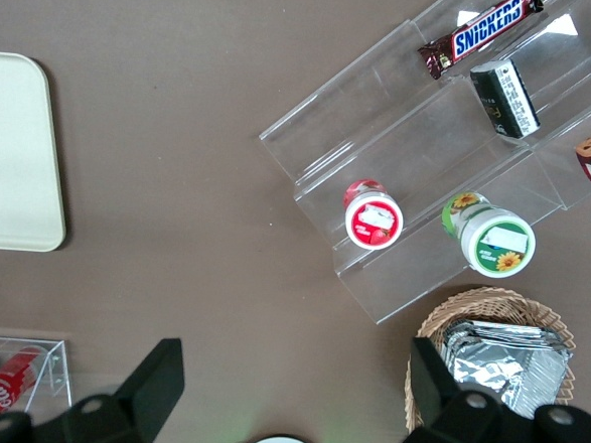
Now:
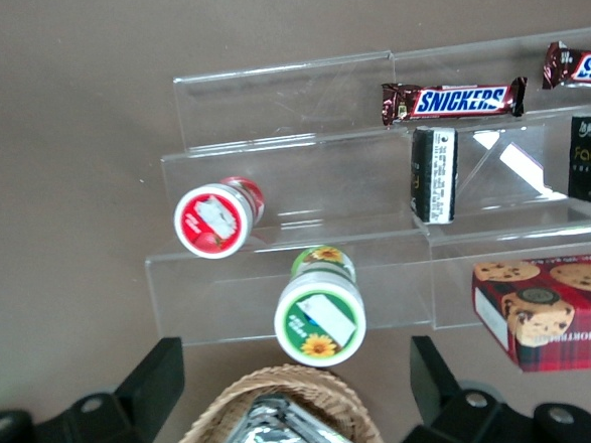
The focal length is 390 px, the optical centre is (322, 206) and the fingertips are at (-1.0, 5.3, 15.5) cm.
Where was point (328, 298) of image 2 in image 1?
[500, 226]
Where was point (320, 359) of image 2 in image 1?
[513, 269]
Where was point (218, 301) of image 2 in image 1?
[401, 273]
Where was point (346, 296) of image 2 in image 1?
[510, 219]
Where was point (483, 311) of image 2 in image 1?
out of view
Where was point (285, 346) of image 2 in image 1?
[484, 272]
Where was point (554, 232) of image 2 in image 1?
out of view
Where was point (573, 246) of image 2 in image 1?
out of view
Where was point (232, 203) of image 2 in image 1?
[382, 202]
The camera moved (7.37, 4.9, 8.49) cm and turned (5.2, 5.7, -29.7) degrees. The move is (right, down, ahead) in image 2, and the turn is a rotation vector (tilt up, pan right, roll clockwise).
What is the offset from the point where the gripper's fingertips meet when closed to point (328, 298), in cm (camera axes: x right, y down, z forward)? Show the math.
In image 1: (500, 226)
Lens distortion: small
Corrected for the turn = (500, 226) rotated by (-5.2, -5.7, 29.7) degrees = (418, 334)
Shift in x = 418 − 328 = 90 px
Pixels from centre = 418 − 322 = 96 px
Depth = (focal length × move right − pixels from centre × move ahead) ÷ shift = (390 × 7.37 − 96 × 8.49) ÷ 90 = (2874.3 − 815.04) ÷ 90 = 2059.26 ÷ 90 = 22.9 cm
Right of the camera = (x − centre x) × depth ÷ focal length = (328 − 322) × 22.9 ÷ 390 = 0.4 cm
Down from the camera = (y − centre y) × depth ÷ focal length = (298 − 206) × 22.9 ÷ 390 = 5.4 cm
Offset = (right, down, depth) − fingertips = (0.4, 5.4, 22.9) − (-1.0, 5.3, 15.5) = (1.4, 0.1, 7.4) cm
Between the fingers? no
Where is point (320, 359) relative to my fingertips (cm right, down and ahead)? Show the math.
In image 1: (513, 269)
Lens distortion: small
Corrected for the turn = (513, 269) rotated by (-5.2, -5.7, 29.7) degrees = (410, 378)
Shift in x = 410 − 320 = 90 px
Pixels from centre = 410 − 322 = 88 px
Depth = (focal length × move right − pixels from centre × move ahead) ÷ shift = (390 × 7.37 − 88 × 8.49) ÷ 90 = (2874.3 − 747.12) ÷ 90 = 2127.18 ÷ 90 = 23.6 cm
Right of the camera = (x − centre x) × depth ÷ focal length = (320 − 322) × 23.6 ÷ 390 = -0.1 cm
Down from the camera = (y − centre y) × depth ÷ focal length = (359 − 206) × 23.6 ÷ 390 = 9.3 cm
Offset = (right, down, depth) − fingertips = (-0.1, 9.3, 23.6) − (-1.0, 5.3, 15.5) = (0.9, 4.0, 8.1) cm
Between the fingers? no
